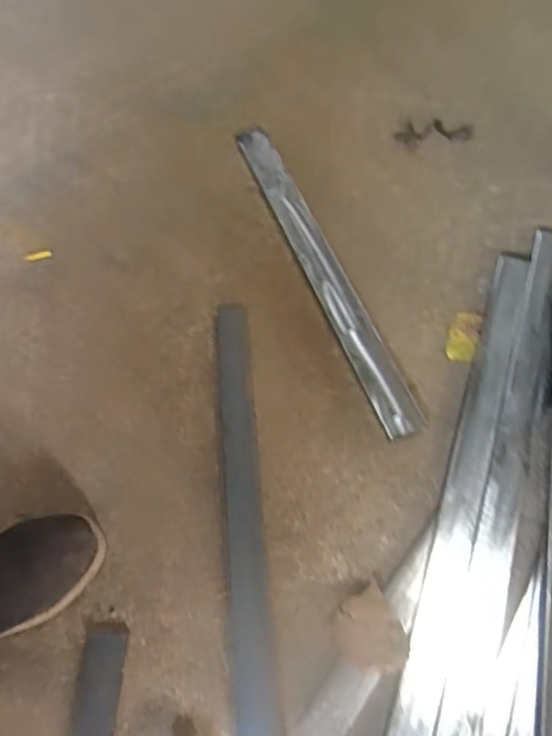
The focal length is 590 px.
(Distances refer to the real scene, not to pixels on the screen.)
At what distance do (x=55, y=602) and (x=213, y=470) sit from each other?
8.43 inches

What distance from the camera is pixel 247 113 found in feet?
3.415

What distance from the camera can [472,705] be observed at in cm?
53.2

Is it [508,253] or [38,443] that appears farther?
[508,253]

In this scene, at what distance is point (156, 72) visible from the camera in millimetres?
1136

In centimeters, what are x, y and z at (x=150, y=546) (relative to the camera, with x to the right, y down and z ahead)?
(-13.7, 19.6, 64.1)

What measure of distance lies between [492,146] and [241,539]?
2.385 ft

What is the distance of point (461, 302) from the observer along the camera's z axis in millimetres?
797

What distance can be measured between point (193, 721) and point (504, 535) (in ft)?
1.199

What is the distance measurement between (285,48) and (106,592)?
100.1 cm

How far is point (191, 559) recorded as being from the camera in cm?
63.2

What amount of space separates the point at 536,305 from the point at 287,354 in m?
0.325

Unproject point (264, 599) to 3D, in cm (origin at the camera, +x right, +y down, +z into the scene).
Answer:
(-1.2, 24.2, 60.8)

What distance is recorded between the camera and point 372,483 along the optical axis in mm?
671

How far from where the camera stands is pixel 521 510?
0.630m

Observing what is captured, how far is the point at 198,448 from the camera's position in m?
0.703

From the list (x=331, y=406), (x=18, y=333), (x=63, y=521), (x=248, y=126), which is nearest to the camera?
(x=63, y=521)

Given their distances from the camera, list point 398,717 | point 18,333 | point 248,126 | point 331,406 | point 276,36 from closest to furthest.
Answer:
point 398,717 → point 331,406 → point 18,333 → point 248,126 → point 276,36

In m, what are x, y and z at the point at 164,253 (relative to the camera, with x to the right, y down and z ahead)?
(-0.165, -0.168, 0.887)

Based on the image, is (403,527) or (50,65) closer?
(403,527)

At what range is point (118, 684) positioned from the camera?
56.3cm

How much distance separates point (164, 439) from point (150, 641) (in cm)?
22.7

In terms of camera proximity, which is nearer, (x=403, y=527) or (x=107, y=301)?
(x=403, y=527)
